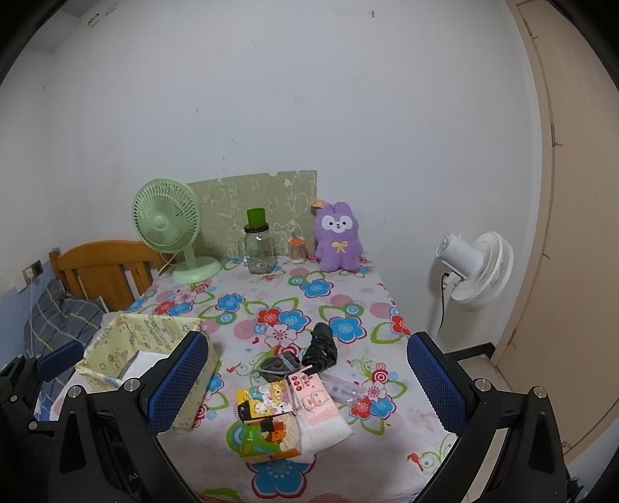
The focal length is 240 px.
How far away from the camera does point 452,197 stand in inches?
29.40

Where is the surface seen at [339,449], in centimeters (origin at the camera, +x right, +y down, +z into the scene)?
(4.1, 23.2, 23.4)

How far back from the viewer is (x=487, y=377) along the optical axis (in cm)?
97.8

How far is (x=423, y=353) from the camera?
0.09 m

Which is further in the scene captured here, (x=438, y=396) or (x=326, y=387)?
(x=326, y=387)

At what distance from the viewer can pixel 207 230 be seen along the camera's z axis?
794 mm

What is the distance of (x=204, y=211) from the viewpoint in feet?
2.51

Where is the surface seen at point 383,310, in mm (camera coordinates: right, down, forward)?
(168, 101, 504)

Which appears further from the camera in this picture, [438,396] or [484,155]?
[484,155]

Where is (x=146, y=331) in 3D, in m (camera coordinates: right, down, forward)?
(-0.295, 0.122, 0.354)

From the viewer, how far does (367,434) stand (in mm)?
250

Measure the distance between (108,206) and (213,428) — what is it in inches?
38.46

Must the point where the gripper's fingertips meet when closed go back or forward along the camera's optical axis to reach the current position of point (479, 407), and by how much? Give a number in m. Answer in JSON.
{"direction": "back", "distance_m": 0.078}

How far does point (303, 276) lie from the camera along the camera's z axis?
0.67 metres

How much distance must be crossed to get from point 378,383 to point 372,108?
75.8cm

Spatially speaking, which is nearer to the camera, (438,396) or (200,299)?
(438,396)

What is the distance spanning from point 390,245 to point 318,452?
2.384 ft

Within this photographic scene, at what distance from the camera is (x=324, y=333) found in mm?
395

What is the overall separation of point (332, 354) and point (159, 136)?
2.863ft

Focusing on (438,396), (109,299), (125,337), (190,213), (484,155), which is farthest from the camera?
(109,299)

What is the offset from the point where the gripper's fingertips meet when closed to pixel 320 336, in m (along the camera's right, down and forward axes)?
(0.021, 0.083, 0.258)

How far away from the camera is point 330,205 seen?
75.2 cm

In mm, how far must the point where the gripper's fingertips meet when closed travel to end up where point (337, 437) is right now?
208

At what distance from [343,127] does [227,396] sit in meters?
0.77

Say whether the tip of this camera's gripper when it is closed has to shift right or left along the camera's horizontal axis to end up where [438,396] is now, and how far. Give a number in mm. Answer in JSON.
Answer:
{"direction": "right", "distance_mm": 50}

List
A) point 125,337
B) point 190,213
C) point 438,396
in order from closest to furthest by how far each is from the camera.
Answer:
point 438,396
point 125,337
point 190,213

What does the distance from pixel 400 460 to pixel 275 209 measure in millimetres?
744
